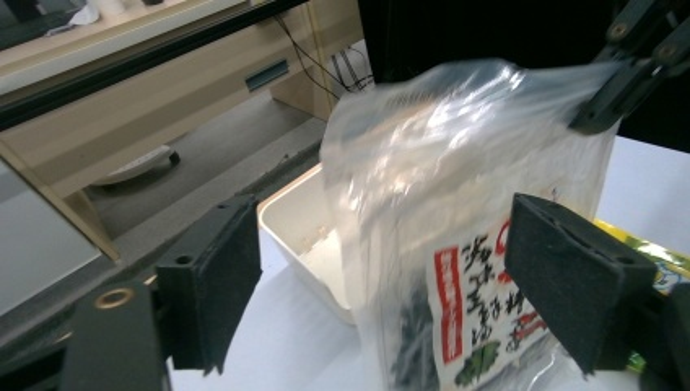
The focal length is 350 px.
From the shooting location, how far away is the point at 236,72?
1403 mm

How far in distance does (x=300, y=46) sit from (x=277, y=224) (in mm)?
1340

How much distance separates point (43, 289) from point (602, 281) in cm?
163.8

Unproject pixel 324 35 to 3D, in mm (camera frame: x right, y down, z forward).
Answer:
(-94, -725, 1591)

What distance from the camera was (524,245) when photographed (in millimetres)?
102

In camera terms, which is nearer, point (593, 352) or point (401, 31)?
point (593, 352)

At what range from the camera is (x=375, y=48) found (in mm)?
1446

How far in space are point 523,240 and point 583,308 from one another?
0.090 feet

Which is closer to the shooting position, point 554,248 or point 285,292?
point 554,248

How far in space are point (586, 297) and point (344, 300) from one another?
1.041 ft

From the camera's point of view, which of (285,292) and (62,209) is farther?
(62,209)

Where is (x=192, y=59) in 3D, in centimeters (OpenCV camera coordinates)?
(-55.4, -49.4, 127.6)

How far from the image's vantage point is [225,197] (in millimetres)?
1541

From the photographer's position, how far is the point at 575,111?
0.18m

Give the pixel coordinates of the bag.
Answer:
(454,245)

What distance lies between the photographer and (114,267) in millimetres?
1351

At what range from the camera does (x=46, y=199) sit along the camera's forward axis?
114.6 centimetres

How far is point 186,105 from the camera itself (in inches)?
52.48
